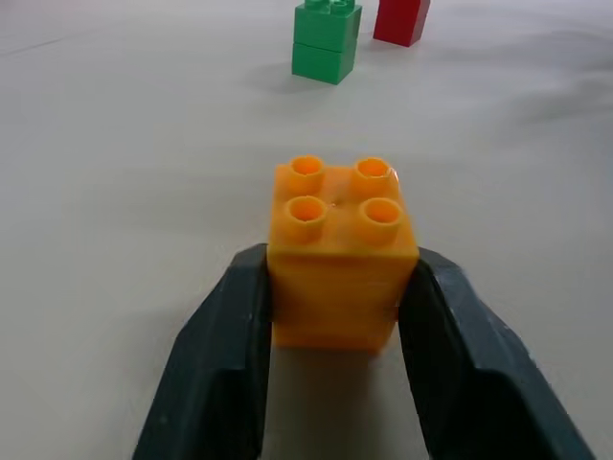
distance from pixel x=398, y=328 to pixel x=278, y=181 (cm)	4.7
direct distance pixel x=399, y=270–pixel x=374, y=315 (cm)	1.7
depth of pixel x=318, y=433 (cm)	8.0
